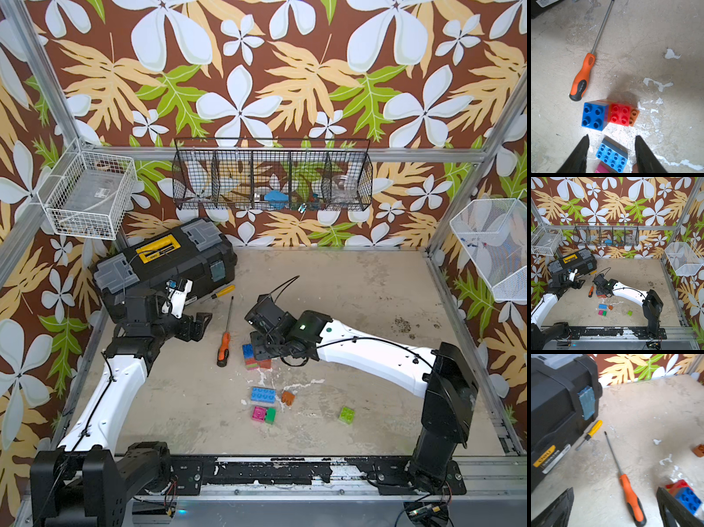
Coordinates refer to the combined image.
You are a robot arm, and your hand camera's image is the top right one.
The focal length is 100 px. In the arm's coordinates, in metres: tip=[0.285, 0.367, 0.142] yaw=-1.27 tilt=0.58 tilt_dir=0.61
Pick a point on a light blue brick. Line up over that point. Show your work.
Light blue brick: at (611, 157)
Spot straight below the gripper: (619, 121)
Error right in the image ~ -0.021 m
Error up in the image ~ -0.079 m
Image right, in the arm's axes = (cos(yaw), sin(yaw)) = (cos(-1.27), sin(-1.27)) = (0.296, -0.955)
Image up, in the arm's axes = (-sin(yaw), cos(yaw)) = (0.955, 0.296)
Move = error right * image right + error up * image up = -0.021 * (0.296, -0.955) + (-0.079) * (0.955, 0.296) = (-0.082, -0.003) m
New position = tip + move = (0.285, 0.367) + (-0.082, -0.003) = (0.203, 0.364) m
Length of the move = sqrt((-0.082)**2 + (-0.003)**2) = 0.082 m
Lined up already (within 0.02 m)? 0.082 >= 0.02, so no
